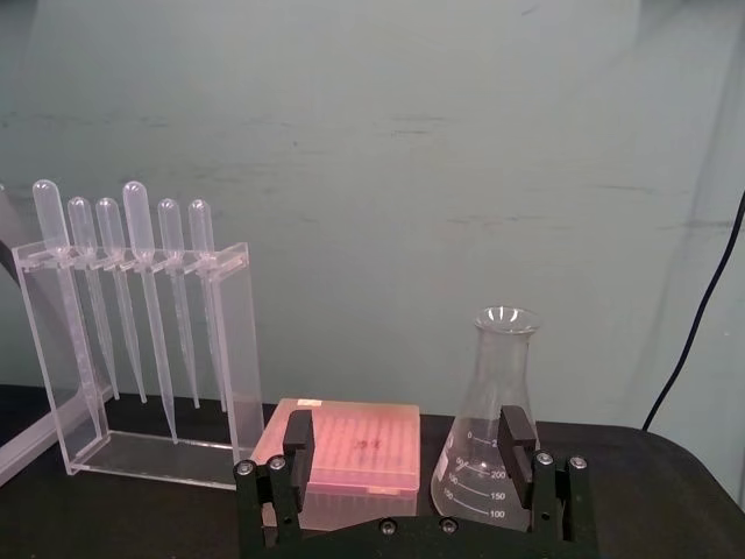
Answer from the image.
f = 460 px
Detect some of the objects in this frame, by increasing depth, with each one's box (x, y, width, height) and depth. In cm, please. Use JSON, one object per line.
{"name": "clear plastic pipette", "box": [189, 199, 37, 212], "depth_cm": 29.5}
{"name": "clear plastic pipette", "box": [123, 182, 54, 262], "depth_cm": 29.9}
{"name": "glass Erlenmeyer flask", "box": [431, 306, 109, 224], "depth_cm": 30.3}
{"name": "clear plastic pipette", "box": [158, 199, 42, 209], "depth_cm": 30.4}
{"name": "clear plastic pipette", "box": [97, 198, 50, 205], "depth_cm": 31.1}
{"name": "pink pipette tip box", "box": [251, 398, 169, 132], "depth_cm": 31.2}
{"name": "clear plastic pipette", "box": [33, 181, 68, 257], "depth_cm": 31.4}
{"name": "clear plastic pipette", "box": [68, 197, 52, 202], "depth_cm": 31.6}
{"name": "clear acrylic rack", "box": [13, 232, 250, 257], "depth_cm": 35.4}

